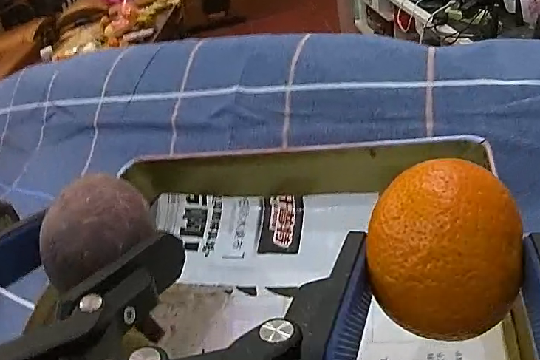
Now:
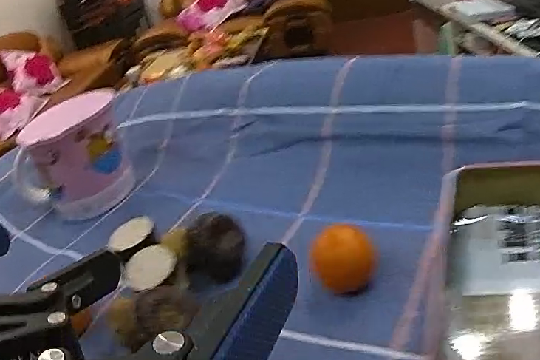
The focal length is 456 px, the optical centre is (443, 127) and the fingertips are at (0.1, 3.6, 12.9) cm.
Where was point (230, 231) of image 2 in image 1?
[4, 216]
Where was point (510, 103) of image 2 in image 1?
[227, 87]
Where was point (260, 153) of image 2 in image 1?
[57, 141]
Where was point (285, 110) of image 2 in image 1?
[73, 102]
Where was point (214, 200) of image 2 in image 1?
[20, 187]
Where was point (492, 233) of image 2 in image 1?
[178, 221]
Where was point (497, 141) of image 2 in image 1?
[210, 127]
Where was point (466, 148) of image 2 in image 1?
[187, 135]
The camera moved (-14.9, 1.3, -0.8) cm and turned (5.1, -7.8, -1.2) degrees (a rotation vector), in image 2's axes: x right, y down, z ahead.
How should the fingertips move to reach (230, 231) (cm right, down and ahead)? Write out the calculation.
In image 1: (4, 216)
Lens distortion: too large to triangulate
Depth by eye ≈ 23.7 cm
Right of the camera ≈ -12.3 cm
Down from the camera ≈ 6.0 cm
Offset = (right, down, depth) − fingertips = (-12.3, 6.0, 23.7) − (0.1, 3.6, 12.9) = (-12.4, 2.4, 10.8) cm
Is that point where the fingertips would close? no
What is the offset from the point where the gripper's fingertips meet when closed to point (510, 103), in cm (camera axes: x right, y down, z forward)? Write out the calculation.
In image 1: (227, 87)
Lens distortion: too large to triangulate
Depth by eye ≈ 30.4 cm
Right of the camera = (x − centre x) × depth ÷ focal length = (510 − 443) × 30.4 ÷ 456 = 4.5 cm
Down from the camera = (y − centre y) × depth ÷ focal length = (103 − 127) × 30.4 ÷ 456 = -1.6 cm
Offset = (right, down, depth) − fingertips = (4.5, -1.6, 30.4) − (0.1, 3.6, 12.9) = (4.4, -5.2, 17.5) cm
Is that point where the fingertips would close? no
